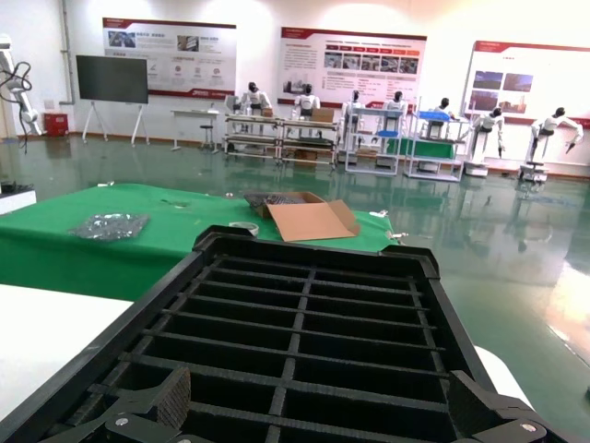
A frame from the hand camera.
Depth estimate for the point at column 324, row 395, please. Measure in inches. 11.4in.
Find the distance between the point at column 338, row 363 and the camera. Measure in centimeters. 33.0cm.
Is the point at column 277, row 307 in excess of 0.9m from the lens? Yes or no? No.
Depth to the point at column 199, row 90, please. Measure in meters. 6.409m.
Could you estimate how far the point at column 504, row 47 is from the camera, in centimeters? 569.3cm.
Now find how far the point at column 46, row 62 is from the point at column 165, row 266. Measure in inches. 287.8in.
